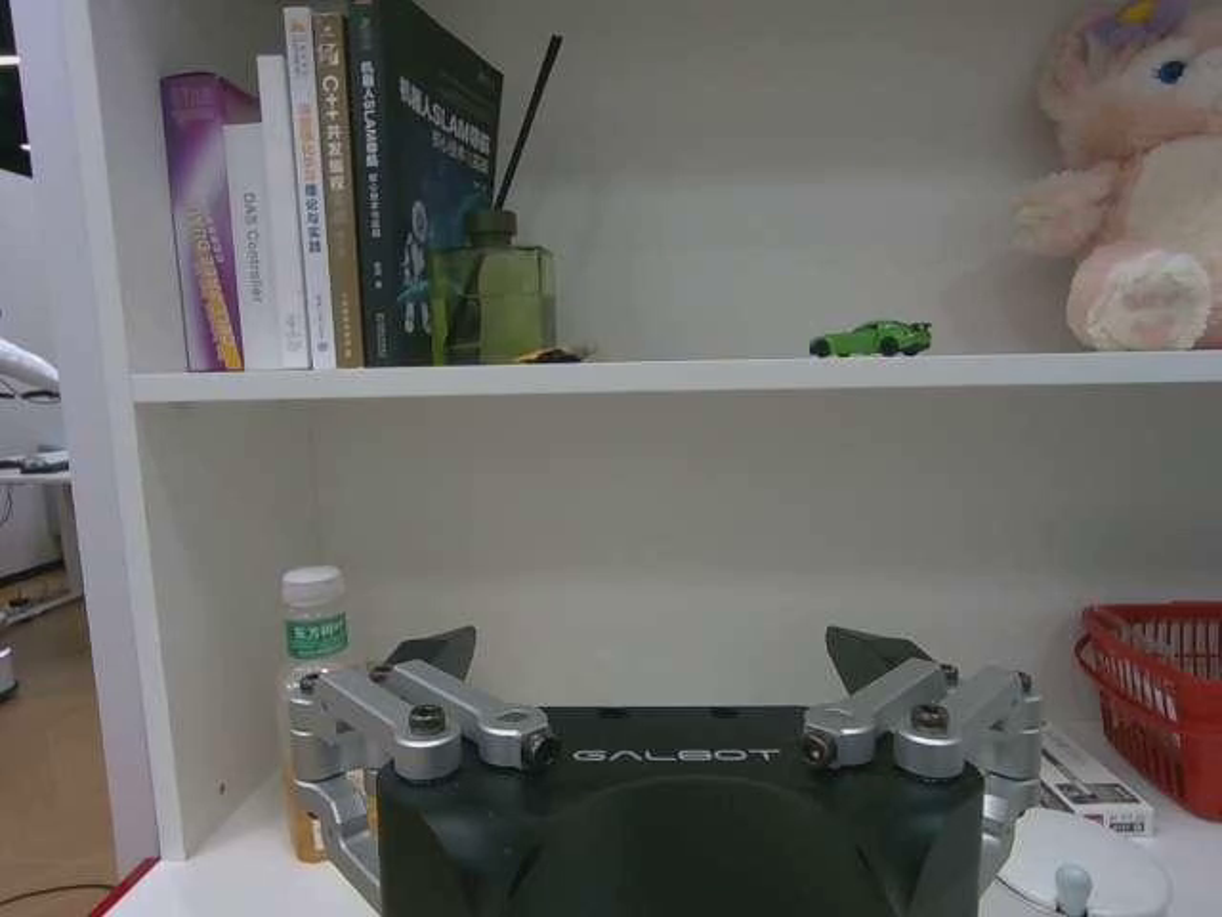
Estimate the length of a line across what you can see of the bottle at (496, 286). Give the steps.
Real size ≈ 9.5 cm
Edge pixels: (429, 289), (553, 285)
Size in the image = √((553 − 429)² + (289 − 285)²) = 124 px
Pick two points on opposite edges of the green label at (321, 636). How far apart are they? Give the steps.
Real size ≈ 4.0 cm
Edge pixels: (286, 642), (346, 633)
Size in the image = √((346 − 286)² + (642 − 633)²) = 61 px
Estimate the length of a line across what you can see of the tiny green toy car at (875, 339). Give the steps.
Real size ≈ 7.5 cm
Edge pixels: (816, 339), (930, 339)
Size in the image = 930 − 816 = 114 px
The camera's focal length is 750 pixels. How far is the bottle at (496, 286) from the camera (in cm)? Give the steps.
Distance = focal length × real size ÷ size in the image = 750 × 9.5 ÷ 124 = 57.5 cm
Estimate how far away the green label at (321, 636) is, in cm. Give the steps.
Distance = focal length × real size ÷ size in the image = 750 × 4.0 ÷ 61 = 49.2 cm
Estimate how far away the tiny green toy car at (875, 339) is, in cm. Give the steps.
Distance = focal length × real size ÷ size in the image = 750 × 7.5 ÷ 114 = 49.3 cm
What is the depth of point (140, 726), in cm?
78.2
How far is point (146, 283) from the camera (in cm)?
49.6
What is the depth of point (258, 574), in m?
0.626
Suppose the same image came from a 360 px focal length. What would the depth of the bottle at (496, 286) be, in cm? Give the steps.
Distance = focal length × real size ÷ size in the image = 360 × 9.5 ÷ 124 = 27.6 cm
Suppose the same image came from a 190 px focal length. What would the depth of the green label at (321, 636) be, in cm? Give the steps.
Distance = focal length × real size ÷ size in the image = 190 × 4.0 ÷ 61 = 12.5 cm
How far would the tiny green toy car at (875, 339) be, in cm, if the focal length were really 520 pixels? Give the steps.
Distance = focal length × real size ÷ size in the image = 520 × 7.5 ÷ 114 = 34.2 cm
